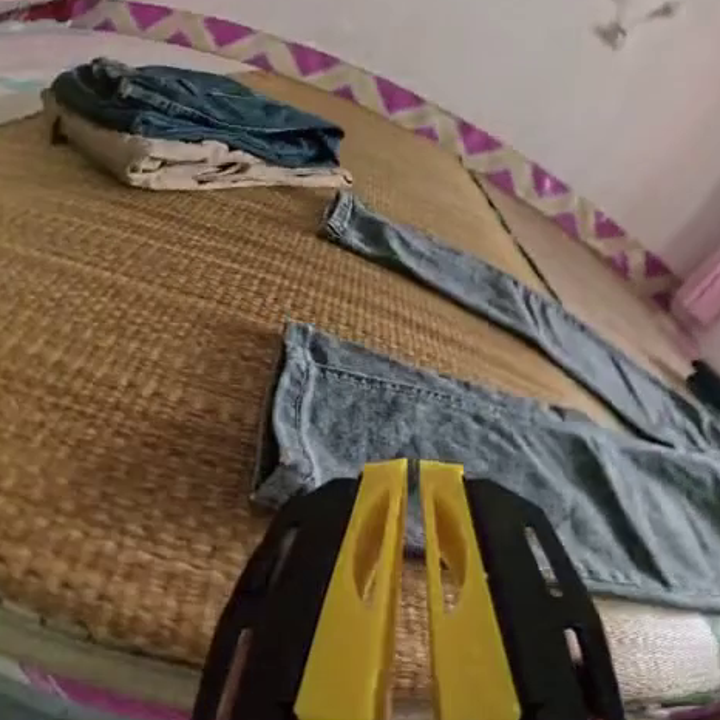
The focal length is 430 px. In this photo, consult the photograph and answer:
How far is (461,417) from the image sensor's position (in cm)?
32.9

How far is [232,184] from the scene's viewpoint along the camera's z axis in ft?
1.648

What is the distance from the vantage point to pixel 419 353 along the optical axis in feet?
1.255

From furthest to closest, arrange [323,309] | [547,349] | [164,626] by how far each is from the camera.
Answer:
[547,349] → [323,309] → [164,626]

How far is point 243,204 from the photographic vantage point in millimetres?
478

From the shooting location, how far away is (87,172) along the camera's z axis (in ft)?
1.359

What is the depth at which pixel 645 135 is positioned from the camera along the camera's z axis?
160.7 centimetres

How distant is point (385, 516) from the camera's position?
0.100m

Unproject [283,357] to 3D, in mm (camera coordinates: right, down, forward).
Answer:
(-50, -2, 287)

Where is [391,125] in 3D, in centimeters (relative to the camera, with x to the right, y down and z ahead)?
(9.7, -91.0, 158.7)

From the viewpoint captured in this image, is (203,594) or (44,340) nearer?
(203,594)

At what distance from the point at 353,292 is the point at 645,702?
413 millimetres

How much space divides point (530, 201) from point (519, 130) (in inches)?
13.06

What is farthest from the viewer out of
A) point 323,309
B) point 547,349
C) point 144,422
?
point 547,349

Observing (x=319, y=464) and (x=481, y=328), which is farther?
(x=481, y=328)

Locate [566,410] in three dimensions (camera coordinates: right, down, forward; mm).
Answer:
(215, 47, 418)

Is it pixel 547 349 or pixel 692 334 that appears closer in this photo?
pixel 547 349

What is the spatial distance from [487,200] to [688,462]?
3.388 feet

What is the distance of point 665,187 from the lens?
171.9 cm

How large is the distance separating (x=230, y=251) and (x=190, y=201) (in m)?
0.107

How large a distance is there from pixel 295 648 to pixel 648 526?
42.7cm

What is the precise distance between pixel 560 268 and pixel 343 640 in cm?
117.3

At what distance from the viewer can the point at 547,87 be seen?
1577 mm
